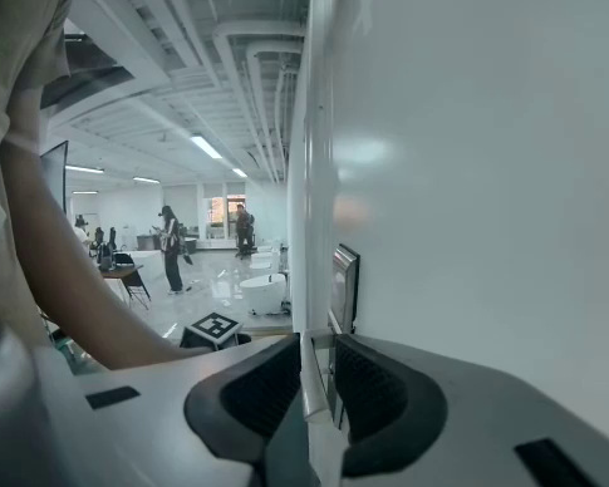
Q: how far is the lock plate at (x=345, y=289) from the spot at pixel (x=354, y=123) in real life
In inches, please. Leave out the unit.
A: 7.7
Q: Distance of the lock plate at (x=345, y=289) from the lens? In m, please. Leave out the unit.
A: 0.214
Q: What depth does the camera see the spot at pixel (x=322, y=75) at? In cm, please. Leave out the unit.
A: 30.0
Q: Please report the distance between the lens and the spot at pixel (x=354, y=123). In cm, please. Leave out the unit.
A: 19.5
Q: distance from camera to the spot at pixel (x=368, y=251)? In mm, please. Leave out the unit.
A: 178
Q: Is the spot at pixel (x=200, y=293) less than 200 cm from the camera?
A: no
